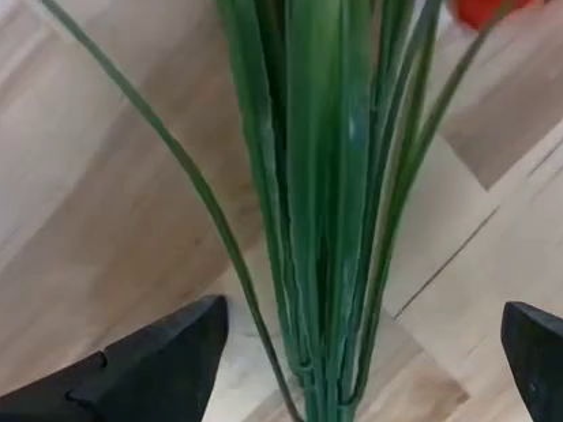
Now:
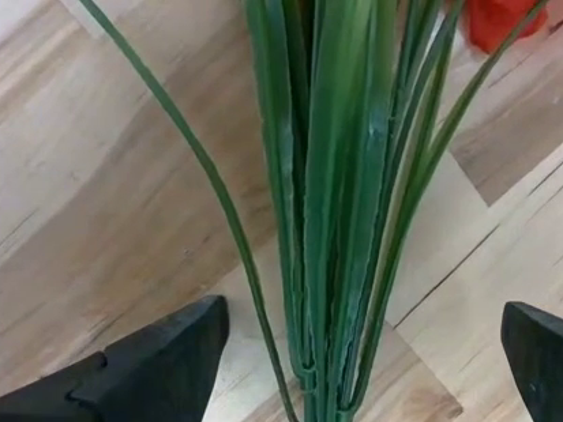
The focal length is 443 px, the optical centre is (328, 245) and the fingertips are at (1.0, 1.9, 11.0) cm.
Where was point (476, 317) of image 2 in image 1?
[479, 303]
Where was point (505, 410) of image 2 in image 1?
[511, 396]
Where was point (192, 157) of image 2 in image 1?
[174, 160]
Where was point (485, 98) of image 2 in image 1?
[479, 77]
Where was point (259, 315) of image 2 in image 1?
[254, 314]
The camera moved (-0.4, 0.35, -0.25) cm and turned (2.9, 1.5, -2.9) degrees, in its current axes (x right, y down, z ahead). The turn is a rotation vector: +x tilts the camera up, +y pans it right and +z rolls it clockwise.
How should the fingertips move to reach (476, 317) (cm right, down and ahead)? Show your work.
Match in image 1: (479, 303)
Lens distortion: small, but the shift is too small to rely on once the turn is undone
Depth by eye ≈ 11.3 cm
Right of the camera = (x - centre x) · depth / focal length = (476 - 328) · 11.3 / 443 = 3.8 cm
Down from the camera = (y - centre y) · depth / focal length = (317 - 245) · 11.3 / 443 = 1.8 cm
From the fingertips = (right, down, depth) - fingertips = (3.8, 1.8, 11.3) - (1.0, 1.9, 11.0) = (2.8, -0.1, 0.3) cm
Would closing now pinch that exact spot? maybe
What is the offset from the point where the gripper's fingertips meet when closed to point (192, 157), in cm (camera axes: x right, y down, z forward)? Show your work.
Match in image 1: (174, 160)
Lens distortion: small
Corrected for the turn = (174, 160) rotated by (-2.9, -1.5, 2.9) degrees = (166, 174)
Parallax in x = 166 - 192 = -26 px
Pixels from centre = 166 - 328 = -162 px
Depth = (focal length · move right - pixels from centre · move ahead) / parallax = (443 · (-0.4) - (-162) · (-0.25)) / (-26) = (-177.2 - 40.5) / (-26) = -217.7 / (-26) = 8.4 cm
Right of the camera = (x - centre x) · depth / focal length = (192 - 328) · 8.4 / 443 = -2.6 cm
Down from the camera = (y - centre y) · depth / focal length = (157 - 245) · 8.4 / 443 = -1.7 cm
From the fingertips = (right, down, depth) - fingertips = (-2.6, -1.7, 8.4) - (1.0, 1.9, 11.0) = (-3.6, -3.6, -2.6) cm
Would closing now pinch that exact spot? no
